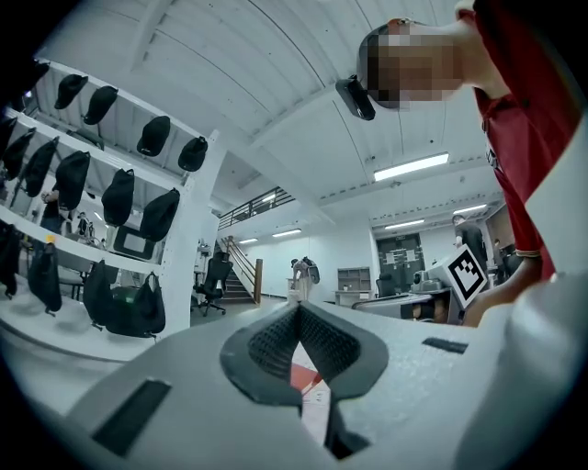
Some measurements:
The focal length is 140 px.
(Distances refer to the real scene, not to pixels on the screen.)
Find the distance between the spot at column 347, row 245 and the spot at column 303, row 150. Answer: 9.2 feet
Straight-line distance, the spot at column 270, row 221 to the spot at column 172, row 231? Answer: 13.1 feet
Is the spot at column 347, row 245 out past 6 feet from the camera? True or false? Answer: True
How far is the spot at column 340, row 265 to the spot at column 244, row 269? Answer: 9.9 feet
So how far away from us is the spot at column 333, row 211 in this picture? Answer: 12.6 feet
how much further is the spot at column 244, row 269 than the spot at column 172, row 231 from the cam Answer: 12.6 feet
